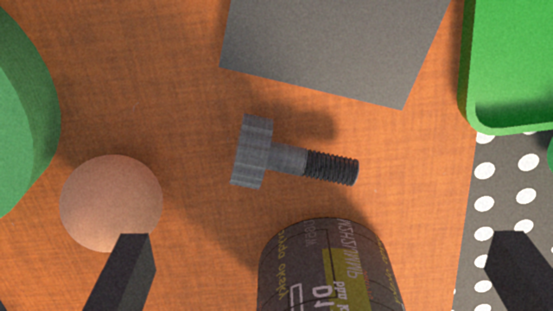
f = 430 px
Estimate how far the bolt at pixel (x=282, y=158) lies from point (x=252, y=96) in the physical scene.
A: 12.8cm
B: 6.1cm
C: 2.9cm
Answer: C
From this vantage point, how far off is the ball at pixel (x=110, y=201)?
A: 2.0cm
B: 15.8cm
C: 8.0cm
D: 4.0cm
Answer: B
Can you tell me whether point (x=414, y=289) or the bolt at pixel (x=282, y=158) is closer to the camera?
A: the bolt at pixel (x=282, y=158)
B: point (x=414, y=289)
Answer: A
Point (x=469, y=148) or point (x=309, y=28): which one is farther away from the camera?
A: point (x=469, y=148)
B: point (x=309, y=28)
Answer: A
